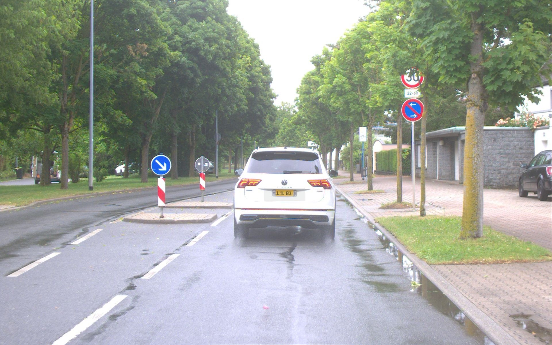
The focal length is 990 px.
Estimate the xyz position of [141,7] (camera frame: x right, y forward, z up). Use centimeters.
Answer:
(-535, 3989, 652)

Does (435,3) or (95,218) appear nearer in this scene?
(435,3)

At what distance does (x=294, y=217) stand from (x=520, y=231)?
4.52 metres

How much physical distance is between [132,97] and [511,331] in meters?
43.7

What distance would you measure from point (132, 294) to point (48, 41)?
2661 centimetres

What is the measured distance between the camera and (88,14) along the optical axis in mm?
37645

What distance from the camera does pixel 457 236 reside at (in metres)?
15.7

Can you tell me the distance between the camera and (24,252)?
575 inches

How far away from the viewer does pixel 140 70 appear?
157ft

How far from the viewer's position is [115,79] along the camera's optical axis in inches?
1587

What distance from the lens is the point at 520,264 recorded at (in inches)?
515

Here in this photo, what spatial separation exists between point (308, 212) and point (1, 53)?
67.5 feet

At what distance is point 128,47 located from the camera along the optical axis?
145 ft

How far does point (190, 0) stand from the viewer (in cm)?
4988

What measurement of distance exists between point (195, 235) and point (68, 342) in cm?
1003

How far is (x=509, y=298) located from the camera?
1024 cm

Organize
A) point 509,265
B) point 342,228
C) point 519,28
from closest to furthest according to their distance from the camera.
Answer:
point 509,265
point 519,28
point 342,228

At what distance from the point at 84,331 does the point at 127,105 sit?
45755mm

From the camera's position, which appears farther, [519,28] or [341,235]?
[341,235]

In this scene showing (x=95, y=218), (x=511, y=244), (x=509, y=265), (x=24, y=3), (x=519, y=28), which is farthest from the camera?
(x=24, y=3)

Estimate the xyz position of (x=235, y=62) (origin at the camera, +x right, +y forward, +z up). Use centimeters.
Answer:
(-201, 5096, 547)

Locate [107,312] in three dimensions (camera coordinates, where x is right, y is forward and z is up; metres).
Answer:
(-1.55, 9.13, -1.32)

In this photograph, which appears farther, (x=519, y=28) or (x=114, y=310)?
(x=519, y=28)
